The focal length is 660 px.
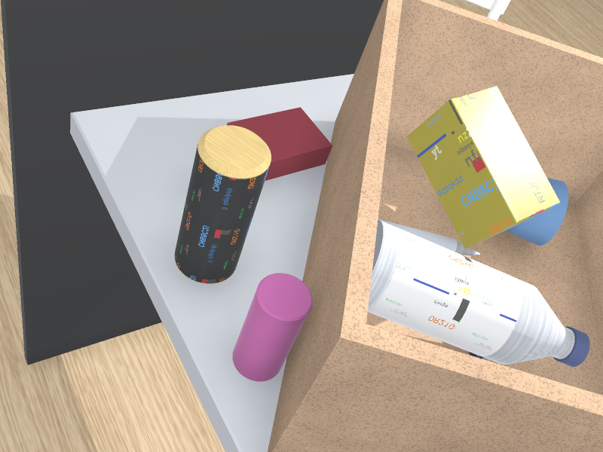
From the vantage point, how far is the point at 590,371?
1.957 feet

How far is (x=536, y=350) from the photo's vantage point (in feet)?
1.67

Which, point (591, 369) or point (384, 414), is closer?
point (384, 414)

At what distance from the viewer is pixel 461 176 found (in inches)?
22.96

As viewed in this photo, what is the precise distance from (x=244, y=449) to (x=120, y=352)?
979 millimetres

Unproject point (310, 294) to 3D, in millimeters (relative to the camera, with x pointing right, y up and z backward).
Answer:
(6, -47, -459)

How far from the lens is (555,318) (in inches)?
20.53

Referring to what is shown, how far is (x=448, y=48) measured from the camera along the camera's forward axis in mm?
639

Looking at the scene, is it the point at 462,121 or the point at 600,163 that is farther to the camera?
the point at 600,163

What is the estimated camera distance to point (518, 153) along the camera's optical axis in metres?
0.58

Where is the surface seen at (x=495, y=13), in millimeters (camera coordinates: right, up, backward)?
(505, 554, -1722)

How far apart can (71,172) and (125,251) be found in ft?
0.82

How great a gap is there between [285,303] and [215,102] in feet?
1.07

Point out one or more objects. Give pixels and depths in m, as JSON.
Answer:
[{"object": "box", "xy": [289, 141], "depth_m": 0.652}, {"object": "cylinder", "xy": [271, 326], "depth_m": 0.447}, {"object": "bottle", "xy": [466, 303], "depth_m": 0.488}]

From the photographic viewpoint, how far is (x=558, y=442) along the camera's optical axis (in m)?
0.38

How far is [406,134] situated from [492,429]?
40.2cm

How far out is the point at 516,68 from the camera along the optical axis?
0.64 meters
